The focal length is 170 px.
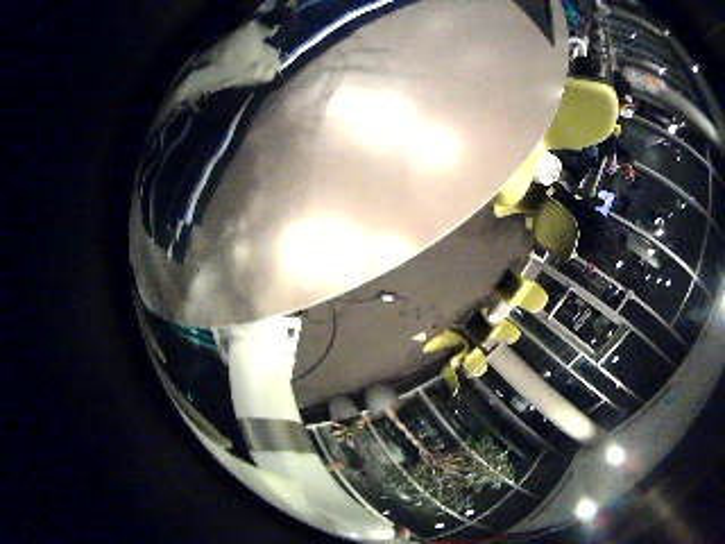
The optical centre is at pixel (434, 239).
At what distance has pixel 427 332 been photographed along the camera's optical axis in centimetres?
201.3

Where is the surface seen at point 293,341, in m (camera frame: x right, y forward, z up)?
(-0.201, 0.172, -0.144)

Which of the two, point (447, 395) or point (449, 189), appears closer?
point (449, 189)

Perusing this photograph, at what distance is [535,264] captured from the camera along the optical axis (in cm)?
317.0

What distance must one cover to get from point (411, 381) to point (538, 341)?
9.023 ft

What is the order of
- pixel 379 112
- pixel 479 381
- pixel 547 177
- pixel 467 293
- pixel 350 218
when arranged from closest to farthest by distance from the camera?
pixel 379 112 < pixel 350 218 < pixel 547 177 < pixel 467 293 < pixel 479 381

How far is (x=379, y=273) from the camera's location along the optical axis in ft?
0.49

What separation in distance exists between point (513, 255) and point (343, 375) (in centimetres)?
279.6

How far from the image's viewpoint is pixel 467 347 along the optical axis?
87.12 inches

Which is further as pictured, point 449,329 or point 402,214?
point 449,329

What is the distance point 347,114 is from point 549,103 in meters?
0.29

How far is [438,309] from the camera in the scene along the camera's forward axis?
1.87 metres

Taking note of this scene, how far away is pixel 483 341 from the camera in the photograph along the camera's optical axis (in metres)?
2.65

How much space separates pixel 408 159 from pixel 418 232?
0.07 m

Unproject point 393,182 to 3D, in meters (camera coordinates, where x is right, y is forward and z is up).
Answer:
(-0.030, 0.118, 0.042)

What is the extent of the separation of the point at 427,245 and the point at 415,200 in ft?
0.17

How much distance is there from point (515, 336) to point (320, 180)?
3.31 metres

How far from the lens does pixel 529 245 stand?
108.69 inches

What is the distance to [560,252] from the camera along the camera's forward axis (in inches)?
42.41

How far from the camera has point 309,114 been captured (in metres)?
0.07

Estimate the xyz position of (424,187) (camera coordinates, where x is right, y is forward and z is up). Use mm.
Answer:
(-8, 137, 43)

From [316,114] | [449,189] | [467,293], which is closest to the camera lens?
[316,114]

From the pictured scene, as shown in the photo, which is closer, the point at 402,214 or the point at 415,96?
the point at 415,96
